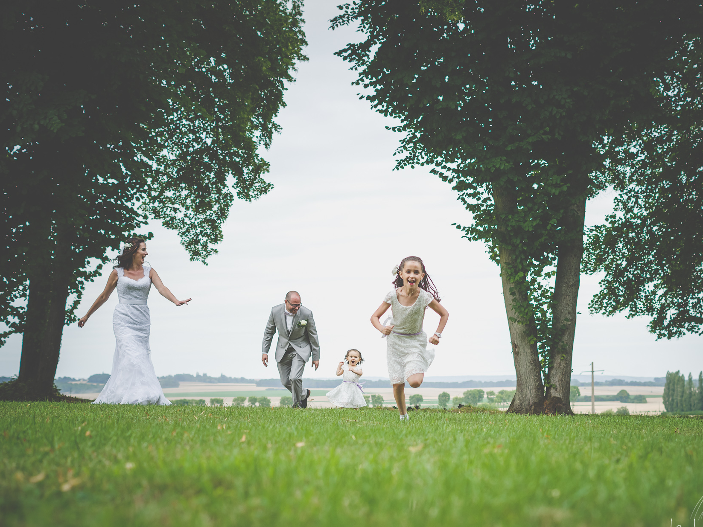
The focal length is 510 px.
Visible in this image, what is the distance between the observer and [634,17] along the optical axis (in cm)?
1241

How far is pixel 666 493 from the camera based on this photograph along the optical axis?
8.57 feet

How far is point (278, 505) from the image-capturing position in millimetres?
2404

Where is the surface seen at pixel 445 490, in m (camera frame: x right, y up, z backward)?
(0.51, -1.22, -2.66)

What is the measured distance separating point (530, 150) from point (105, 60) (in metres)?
10.4

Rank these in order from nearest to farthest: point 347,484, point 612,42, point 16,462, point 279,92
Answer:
1. point 347,484
2. point 16,462
3. point 612,42
4. point 279,92

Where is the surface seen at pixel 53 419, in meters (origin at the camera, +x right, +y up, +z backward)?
(-3.55, -1.88, -6.25)

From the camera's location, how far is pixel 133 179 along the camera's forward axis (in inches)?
624

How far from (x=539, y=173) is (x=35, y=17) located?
12.6 m

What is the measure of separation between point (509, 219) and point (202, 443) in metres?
10.1

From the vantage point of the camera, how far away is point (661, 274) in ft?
62.1

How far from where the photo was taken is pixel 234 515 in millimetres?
2268

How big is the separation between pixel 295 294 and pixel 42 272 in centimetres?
626

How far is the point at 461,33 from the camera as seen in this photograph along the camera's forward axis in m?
13.5

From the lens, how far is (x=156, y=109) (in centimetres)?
1502

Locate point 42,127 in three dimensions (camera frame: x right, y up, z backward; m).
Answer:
(-6.89, 3.00, -12.13)

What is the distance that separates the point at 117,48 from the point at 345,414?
994 cm

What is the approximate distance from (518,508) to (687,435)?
4.89 meters

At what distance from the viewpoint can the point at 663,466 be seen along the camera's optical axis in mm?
3454

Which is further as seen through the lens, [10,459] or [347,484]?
[10,459]

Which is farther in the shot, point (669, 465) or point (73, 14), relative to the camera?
point (73, 14)

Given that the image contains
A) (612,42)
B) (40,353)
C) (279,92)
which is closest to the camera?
(612,42)

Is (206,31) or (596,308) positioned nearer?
(206,31)
